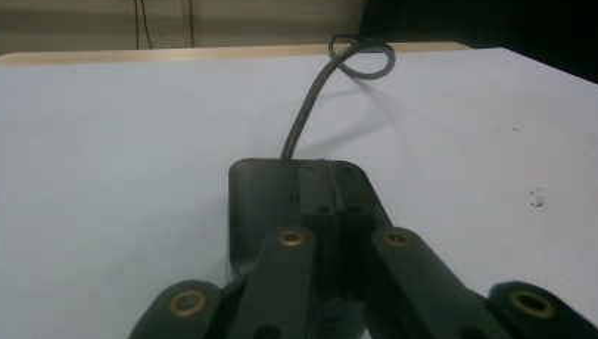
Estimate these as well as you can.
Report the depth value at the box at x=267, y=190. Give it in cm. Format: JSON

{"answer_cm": 10.8}

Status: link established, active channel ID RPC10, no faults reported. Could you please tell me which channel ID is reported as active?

Channel ID RPC10

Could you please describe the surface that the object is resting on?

A white tabletop

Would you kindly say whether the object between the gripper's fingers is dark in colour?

Yes, the object is dark in colour.

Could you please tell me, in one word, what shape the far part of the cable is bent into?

Loop

